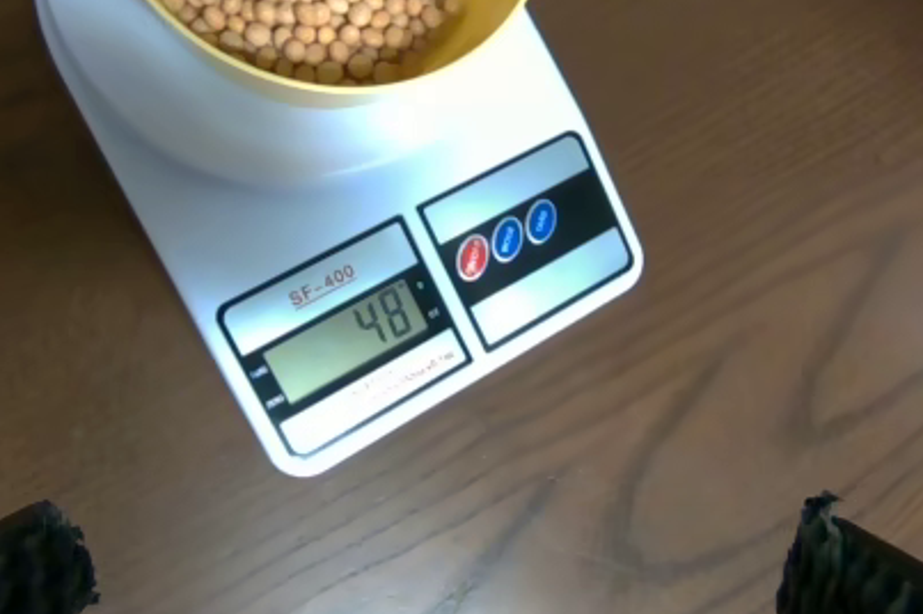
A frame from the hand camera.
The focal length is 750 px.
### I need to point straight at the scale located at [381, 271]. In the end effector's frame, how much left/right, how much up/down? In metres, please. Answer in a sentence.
The alignment correction needed for the scale located at [381, 271] in the gripper frame is 0.019m to the left and 0.028m down.

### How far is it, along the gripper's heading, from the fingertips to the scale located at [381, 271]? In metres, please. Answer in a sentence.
Along the tool axis, the scale located at [381, 271] sits beyond the tool tip by 0.151m.

